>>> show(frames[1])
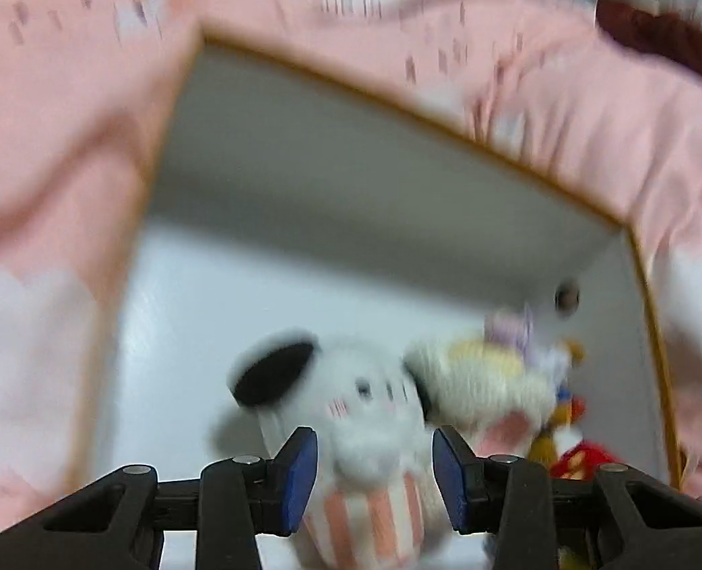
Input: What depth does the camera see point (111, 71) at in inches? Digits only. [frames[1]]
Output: 10.3
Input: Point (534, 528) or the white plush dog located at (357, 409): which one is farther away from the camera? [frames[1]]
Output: white plush dog located at (357, 409)
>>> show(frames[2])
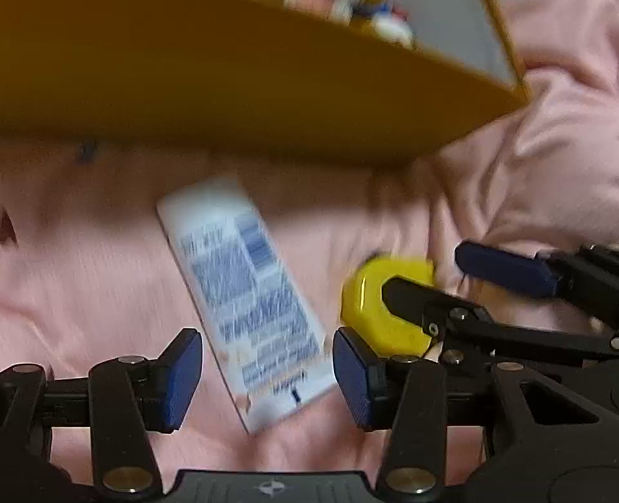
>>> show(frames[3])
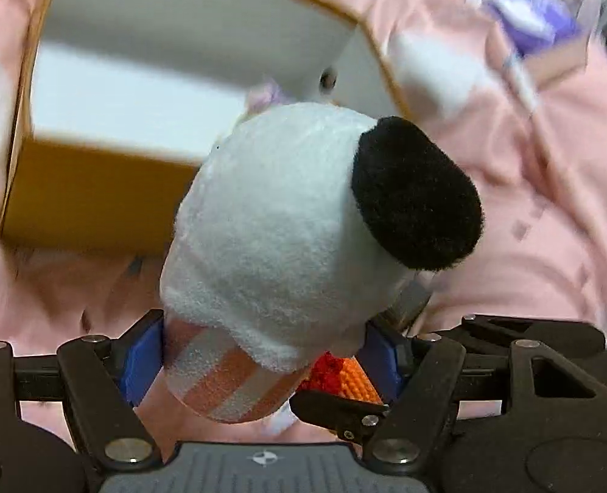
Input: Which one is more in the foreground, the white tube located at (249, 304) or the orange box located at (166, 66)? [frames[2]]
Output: orange box
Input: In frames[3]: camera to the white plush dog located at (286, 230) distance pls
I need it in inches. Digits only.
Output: 3.9
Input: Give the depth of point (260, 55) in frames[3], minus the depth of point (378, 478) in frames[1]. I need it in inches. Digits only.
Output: 8.6
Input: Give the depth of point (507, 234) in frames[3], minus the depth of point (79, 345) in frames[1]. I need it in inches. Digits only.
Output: 5.4
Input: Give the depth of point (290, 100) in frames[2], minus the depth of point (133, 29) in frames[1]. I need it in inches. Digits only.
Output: -6.2
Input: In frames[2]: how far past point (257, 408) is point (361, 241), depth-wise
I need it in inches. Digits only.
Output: 2.0
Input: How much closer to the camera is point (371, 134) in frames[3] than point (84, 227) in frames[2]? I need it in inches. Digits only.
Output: 3.8
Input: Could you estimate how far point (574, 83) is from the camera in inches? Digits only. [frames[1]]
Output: 16.2
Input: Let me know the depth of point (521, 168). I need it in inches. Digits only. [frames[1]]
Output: 10.5
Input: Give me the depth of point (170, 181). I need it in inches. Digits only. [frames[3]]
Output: 8.2
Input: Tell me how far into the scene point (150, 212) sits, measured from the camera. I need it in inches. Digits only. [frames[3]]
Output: 9.1
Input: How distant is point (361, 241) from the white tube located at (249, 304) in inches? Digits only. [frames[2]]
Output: 3.2
